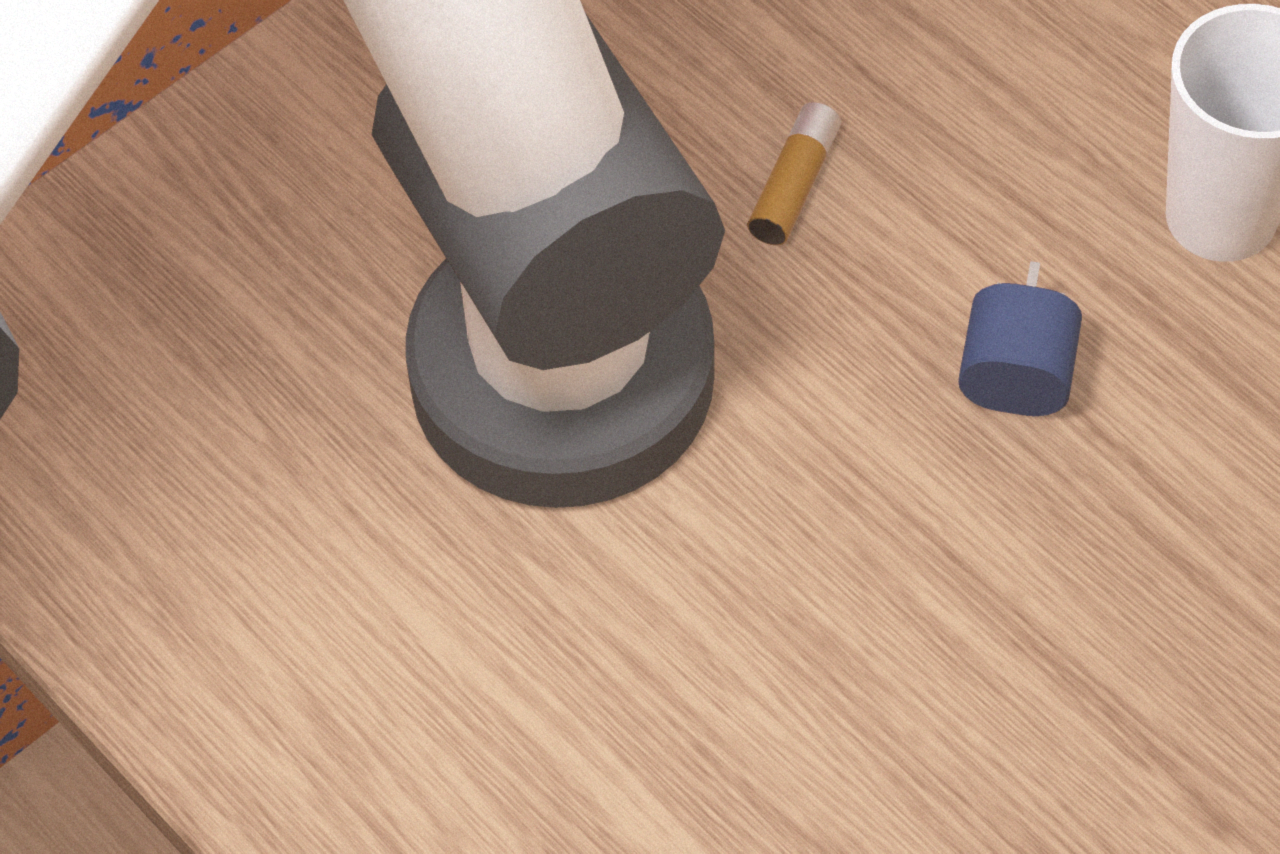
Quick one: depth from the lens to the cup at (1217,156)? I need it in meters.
1.20
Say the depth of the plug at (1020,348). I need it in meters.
1.21
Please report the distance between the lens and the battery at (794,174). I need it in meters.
1.28
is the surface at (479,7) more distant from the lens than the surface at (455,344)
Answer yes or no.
No
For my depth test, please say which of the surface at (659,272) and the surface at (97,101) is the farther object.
surface at (97,101)
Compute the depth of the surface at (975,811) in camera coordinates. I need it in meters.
1.15
